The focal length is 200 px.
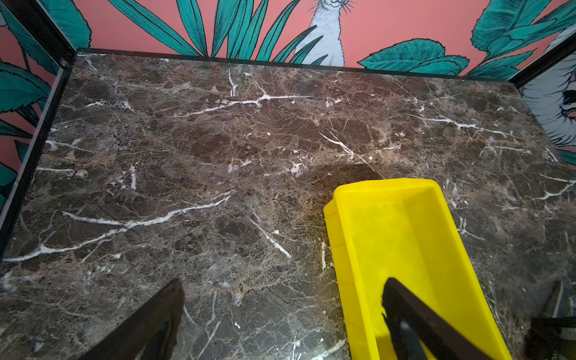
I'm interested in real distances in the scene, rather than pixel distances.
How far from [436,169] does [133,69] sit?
0.640 metres

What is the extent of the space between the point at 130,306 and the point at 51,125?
0.293m

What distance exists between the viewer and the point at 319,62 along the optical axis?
50.4 centimetres

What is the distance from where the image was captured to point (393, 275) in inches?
13.10

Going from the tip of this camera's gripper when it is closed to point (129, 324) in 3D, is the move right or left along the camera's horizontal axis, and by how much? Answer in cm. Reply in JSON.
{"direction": "left", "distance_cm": 4.9}

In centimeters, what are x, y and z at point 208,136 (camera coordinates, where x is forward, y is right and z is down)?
(36.0, -13.2, -6.2)

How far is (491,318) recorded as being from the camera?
0.797ft

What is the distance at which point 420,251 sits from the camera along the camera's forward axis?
0.330m

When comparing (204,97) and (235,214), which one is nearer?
(235,214)

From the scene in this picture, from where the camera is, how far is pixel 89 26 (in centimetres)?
37.3

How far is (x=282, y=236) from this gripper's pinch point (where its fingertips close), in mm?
229

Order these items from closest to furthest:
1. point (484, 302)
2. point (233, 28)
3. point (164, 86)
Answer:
1. point (484, 302)
2. point (164, 86)
3. point (233, 28)

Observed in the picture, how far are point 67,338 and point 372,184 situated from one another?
416 millimetres

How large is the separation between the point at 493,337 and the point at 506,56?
68.3 cm

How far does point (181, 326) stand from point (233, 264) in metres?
0.089

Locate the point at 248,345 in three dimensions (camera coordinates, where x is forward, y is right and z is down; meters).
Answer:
(0.259, -0.044, 0.205)

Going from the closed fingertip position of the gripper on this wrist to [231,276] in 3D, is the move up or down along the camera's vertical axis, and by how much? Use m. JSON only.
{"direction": "down", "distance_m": 0.083}

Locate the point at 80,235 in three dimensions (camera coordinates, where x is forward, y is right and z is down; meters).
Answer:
(0.270, -0.270, 0.076)

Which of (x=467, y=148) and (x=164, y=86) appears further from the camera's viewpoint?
(x=467, y=148)

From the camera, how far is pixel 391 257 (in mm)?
337

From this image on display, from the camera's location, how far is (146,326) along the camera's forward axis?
2.70 inches

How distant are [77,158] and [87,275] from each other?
0.163 metres

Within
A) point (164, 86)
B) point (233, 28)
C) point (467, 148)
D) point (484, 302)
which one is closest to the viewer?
point (484, 302)

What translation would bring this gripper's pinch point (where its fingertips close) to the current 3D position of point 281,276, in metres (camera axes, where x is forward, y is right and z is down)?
(0.202, -0.002, 0.089)

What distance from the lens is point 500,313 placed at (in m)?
0.340

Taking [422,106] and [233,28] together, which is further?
[422,106]

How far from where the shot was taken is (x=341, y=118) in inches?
17.28
